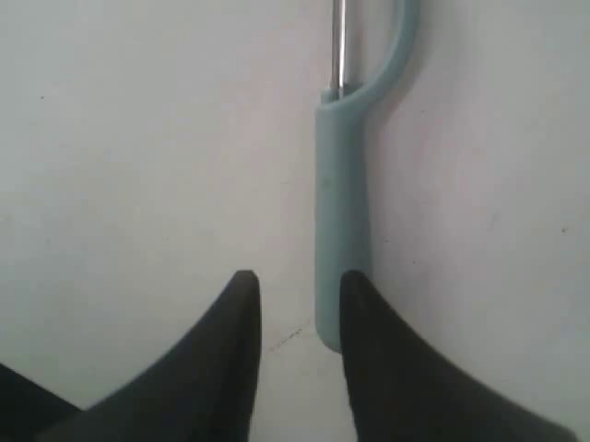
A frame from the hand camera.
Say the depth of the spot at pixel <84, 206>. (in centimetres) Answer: 18.5 cm
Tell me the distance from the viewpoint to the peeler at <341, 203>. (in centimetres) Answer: 16.6 cm
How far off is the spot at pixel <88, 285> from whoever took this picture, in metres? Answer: 0.195 m
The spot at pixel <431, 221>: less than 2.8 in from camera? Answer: no
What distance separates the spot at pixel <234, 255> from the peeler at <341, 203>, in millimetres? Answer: 50 mm
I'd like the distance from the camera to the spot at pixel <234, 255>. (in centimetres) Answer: 18.4 cm
